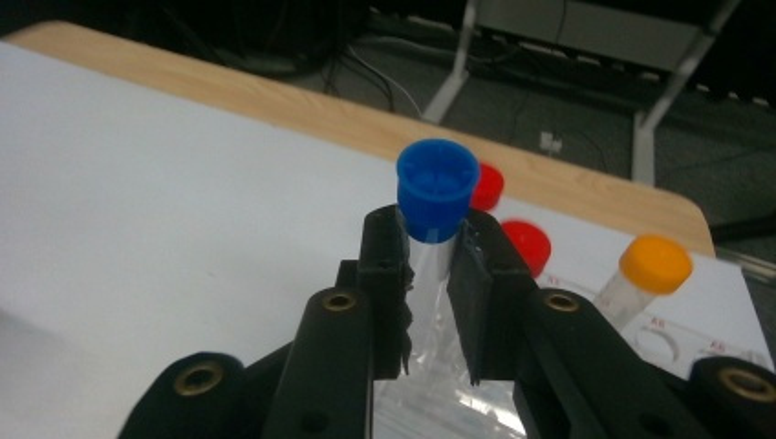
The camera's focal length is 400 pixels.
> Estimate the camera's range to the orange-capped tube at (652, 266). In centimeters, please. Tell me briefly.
Roughly 14.0 cm.
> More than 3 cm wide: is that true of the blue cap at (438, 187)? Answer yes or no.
no
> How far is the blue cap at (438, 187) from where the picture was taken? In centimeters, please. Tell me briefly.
6.6 cm, roughly.
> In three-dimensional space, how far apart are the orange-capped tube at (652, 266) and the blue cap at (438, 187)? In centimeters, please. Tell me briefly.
I get 11.5 cm.
